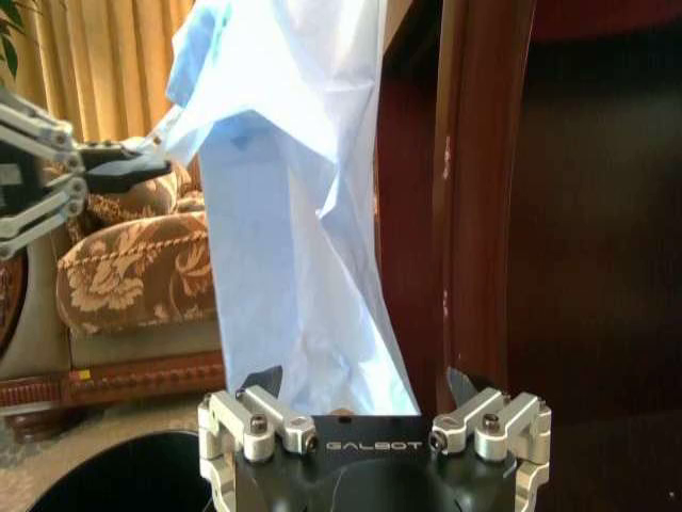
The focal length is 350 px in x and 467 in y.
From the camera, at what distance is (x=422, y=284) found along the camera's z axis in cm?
69.6

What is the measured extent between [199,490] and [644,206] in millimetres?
941

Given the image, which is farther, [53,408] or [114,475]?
[53,408]

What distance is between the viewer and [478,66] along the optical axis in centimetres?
29.5

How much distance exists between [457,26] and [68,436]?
4.265ft

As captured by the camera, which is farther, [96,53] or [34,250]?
[96,53]

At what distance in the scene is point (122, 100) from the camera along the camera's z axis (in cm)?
235.7

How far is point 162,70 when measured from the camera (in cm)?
236.4

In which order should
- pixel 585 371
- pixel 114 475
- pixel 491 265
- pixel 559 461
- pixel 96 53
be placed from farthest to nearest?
pixel 96 53, pixel 585 371, pixel 559 461, pixel 114 475, pixel 491 265

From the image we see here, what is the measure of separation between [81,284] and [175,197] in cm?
50.9

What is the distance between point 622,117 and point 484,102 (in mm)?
614

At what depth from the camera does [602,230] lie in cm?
72.5

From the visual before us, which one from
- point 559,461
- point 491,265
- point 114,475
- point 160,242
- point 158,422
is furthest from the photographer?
point 158,422

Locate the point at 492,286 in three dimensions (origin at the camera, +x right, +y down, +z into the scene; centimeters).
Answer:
(14.3, 1.8, 33.4)

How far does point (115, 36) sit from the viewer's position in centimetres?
229.7

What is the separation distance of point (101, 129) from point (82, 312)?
1921 mm

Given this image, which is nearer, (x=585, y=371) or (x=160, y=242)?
(x=585, y=371)

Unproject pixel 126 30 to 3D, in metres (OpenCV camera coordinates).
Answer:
(-1.460, -1.160, 2.296)

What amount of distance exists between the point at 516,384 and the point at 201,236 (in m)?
0.82

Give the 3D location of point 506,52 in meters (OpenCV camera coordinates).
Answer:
(0.136, -0.132, 0.289)

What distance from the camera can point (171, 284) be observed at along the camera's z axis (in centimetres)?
93.0

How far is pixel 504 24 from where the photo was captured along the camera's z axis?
0.28 m

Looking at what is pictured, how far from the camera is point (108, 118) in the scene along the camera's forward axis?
235.9 centimetres
